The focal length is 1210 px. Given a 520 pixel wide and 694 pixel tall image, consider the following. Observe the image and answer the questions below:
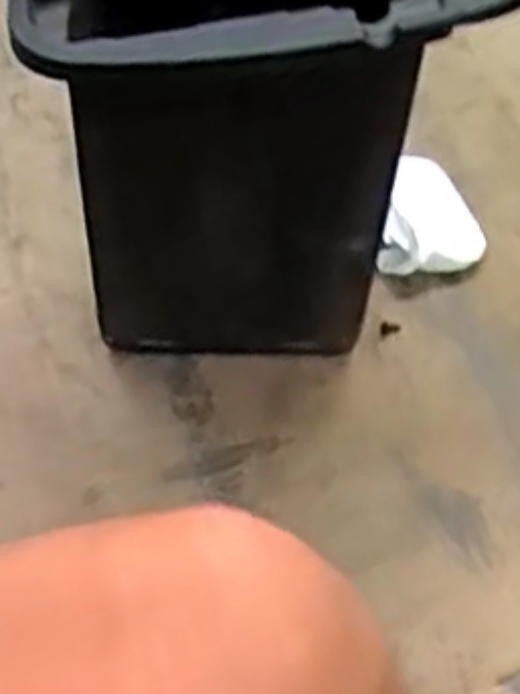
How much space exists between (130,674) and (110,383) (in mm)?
586

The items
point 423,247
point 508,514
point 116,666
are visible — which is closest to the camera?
point 116,666

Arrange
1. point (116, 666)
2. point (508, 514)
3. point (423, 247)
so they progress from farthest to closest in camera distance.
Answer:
point (423, 247)
point (508, 514)
point (116, 666)

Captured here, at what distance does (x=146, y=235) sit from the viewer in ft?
2.509

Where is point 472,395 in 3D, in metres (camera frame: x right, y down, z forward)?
(0.152, 0.035, 0.860)

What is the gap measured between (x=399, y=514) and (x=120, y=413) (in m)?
0.201

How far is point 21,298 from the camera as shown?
90.5cm

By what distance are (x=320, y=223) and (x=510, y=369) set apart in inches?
8.02

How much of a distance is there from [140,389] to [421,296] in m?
0.224

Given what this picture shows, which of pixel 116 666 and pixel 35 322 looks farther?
pixel 35 322

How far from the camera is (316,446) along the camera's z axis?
83.2 centimetres

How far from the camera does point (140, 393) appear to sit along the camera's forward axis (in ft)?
2.770

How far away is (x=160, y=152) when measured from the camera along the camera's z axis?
0.691 meters

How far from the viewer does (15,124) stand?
3.214 ft

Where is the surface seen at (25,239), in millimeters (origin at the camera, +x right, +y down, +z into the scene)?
(-176, -80, 929)

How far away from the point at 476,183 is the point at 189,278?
30.0 centimetres

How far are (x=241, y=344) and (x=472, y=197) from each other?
0.817 feet

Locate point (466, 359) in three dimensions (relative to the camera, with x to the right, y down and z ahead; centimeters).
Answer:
(15.1, 0.9, 88.0)

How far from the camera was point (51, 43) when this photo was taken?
624 millimetres

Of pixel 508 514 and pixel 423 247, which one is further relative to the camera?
pixel 423 247

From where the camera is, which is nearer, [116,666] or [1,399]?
[116,666]

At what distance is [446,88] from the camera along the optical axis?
1.053 metres

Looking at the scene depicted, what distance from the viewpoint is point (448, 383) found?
0.867 meters
